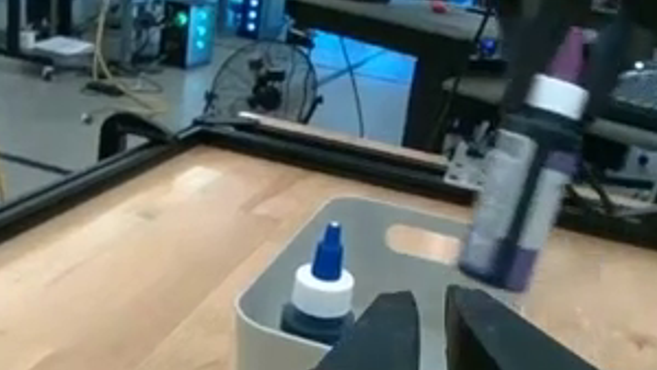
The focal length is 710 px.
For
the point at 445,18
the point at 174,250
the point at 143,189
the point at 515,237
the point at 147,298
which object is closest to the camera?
the point at 515,237

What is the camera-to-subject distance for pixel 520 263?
308 millimetres

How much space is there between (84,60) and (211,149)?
13.525 feet

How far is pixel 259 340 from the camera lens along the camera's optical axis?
0.974 feet

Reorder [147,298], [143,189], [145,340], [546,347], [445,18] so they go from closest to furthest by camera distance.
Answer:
[546,347] < [145,340] < [147,298] < [143,189] < [445,18]

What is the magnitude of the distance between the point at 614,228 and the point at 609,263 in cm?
7.5

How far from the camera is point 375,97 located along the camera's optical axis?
133.78 inches

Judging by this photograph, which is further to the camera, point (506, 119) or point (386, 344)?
point (506, 119)

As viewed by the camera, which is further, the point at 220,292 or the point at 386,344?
the point at 220,292

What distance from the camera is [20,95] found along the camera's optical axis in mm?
3941

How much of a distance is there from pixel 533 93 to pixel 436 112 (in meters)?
0.881

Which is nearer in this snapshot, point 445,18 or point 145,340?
point 145,340

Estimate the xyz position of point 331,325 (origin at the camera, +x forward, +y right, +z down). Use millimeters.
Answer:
(306, 2, 60)

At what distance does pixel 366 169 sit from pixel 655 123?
437 mm

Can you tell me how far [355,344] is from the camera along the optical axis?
0.275 feet

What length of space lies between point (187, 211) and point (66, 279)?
0.513 feet

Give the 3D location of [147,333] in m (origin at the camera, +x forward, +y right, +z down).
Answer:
(0.442, -0.111, 0.091)

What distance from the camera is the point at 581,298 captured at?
58.2 cm

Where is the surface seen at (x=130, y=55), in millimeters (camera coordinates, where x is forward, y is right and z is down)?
(4738, -1302, -854)

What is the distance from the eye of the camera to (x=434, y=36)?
1163mm

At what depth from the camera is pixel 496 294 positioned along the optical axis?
313 millimetres

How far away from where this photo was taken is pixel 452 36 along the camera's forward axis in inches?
45.03
